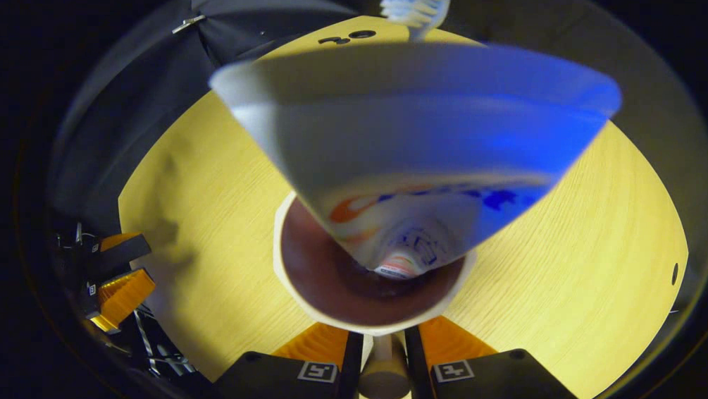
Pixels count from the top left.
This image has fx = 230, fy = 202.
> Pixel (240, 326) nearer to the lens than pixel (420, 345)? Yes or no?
No
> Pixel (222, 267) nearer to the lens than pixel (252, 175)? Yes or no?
Yes
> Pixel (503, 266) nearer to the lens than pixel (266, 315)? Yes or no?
Yes
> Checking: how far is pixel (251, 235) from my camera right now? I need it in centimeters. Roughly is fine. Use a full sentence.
Pixel (251, 235) sits 21 centimetres from the camera.
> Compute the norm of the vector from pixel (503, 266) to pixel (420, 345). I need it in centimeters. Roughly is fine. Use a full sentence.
A string stretched from pixel (503, 266) to pixel (420, 345) would measure 12 centimetres.
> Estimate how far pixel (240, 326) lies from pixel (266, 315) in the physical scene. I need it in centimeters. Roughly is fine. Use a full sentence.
In the real scene, pixel (266, 315) and pixel (240, 326) are separated by 4 centimetres, point to point.
